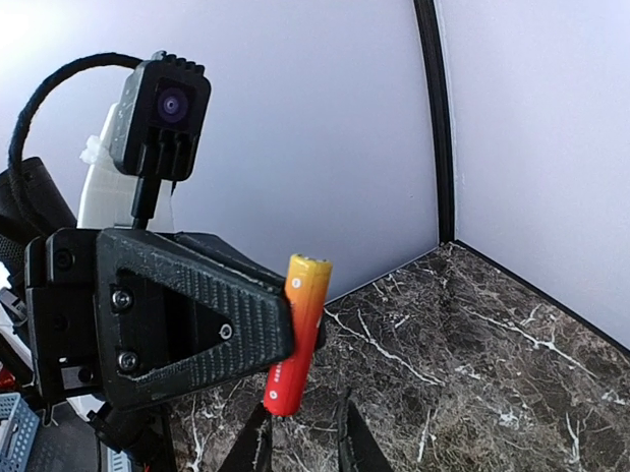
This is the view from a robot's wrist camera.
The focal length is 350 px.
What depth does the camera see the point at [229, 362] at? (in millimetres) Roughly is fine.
86 millimetres

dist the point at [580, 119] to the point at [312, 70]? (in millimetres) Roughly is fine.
450 millimetres

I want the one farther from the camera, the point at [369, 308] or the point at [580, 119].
The point at [369, 308]

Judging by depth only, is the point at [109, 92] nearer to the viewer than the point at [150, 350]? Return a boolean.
False

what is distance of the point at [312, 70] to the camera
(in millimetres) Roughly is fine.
557 millimetres

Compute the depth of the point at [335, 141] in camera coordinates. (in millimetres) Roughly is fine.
626 millimetres

